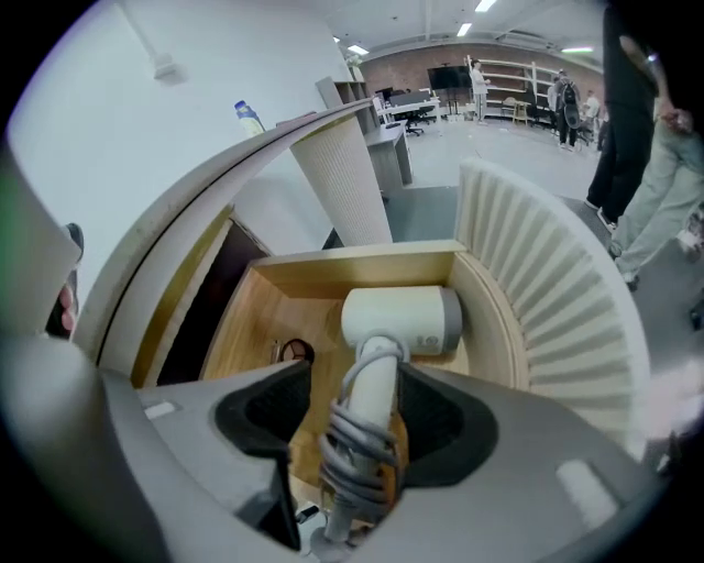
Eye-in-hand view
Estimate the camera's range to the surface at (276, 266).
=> 0.214 metres
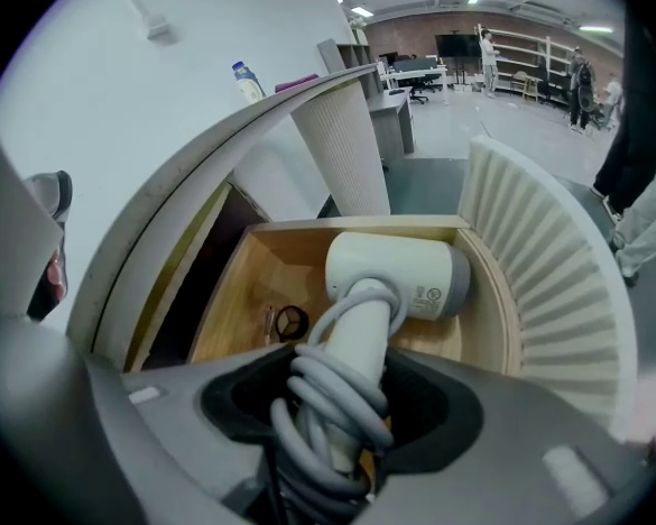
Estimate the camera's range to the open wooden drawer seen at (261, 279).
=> 0.275 metres
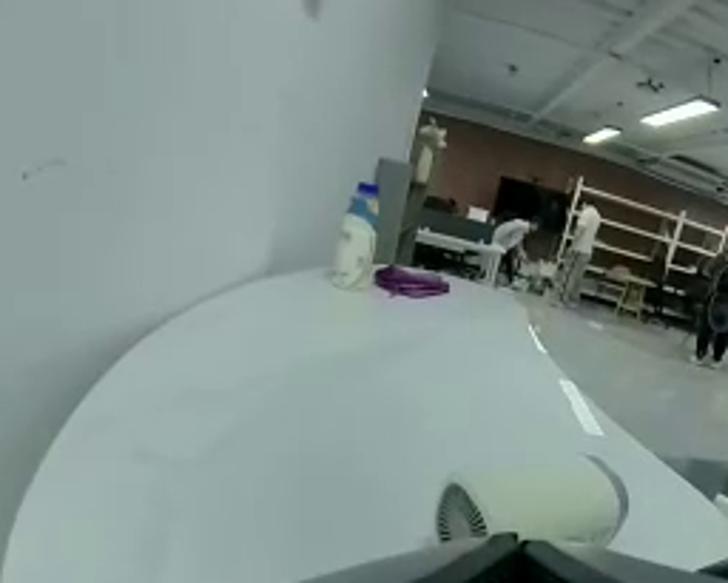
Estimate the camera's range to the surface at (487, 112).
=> 4.938 metres
